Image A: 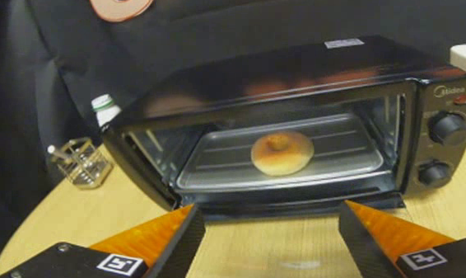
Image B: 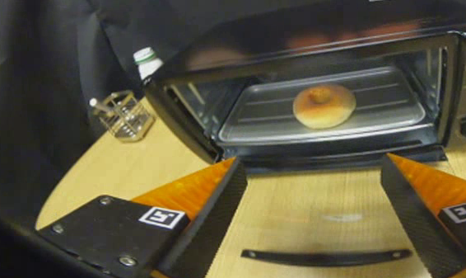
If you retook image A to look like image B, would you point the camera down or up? down
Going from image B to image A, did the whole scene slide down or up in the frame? down
